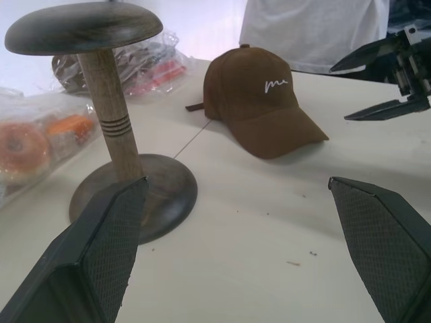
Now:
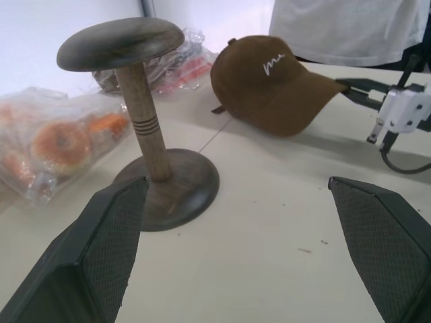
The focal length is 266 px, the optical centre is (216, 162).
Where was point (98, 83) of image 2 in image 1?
[60, 82]
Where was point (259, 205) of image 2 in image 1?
[241, 215]
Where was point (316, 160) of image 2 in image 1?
[297, 166]
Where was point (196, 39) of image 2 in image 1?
[170, 41]
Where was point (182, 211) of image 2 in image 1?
[157, 223]
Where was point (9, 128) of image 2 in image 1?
out of view
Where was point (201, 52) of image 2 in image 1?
[174, 54]
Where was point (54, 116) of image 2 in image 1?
[5, 116]
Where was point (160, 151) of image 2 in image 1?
[132, 155]
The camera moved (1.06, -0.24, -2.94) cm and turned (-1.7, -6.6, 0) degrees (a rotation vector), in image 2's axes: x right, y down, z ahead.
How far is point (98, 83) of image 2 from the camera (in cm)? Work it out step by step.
Same point in image 1: (60, 82)
Lens distortion: small
Without the rotation = (60, 82) rotated by (1.7, 6.6, 0) degrees = (98, 78)
Parallax in y = 78 - 83 = -5 px, too small to triangulate
Depth by eye ≈ 66.2 cm
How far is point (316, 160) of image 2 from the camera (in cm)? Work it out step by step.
Same point in image 1: (297, 166)
Lens distortion: small
Without the rotation = (297, 166) rotated by (1.7, 6.6, 0) degrees = (332, 158)
Parallax in x = 332 - 316 = 16 px
Pixels from centre = 332 - 216 = 116 px
Depth = (focal length · move right - pixels from centre · move ahead) / parallax = (266 · 1.06 - 116 · (-2.94)) / 16 = (281.96 - (-341.04)) / 16 = 623 / 16 = 38.9 cm
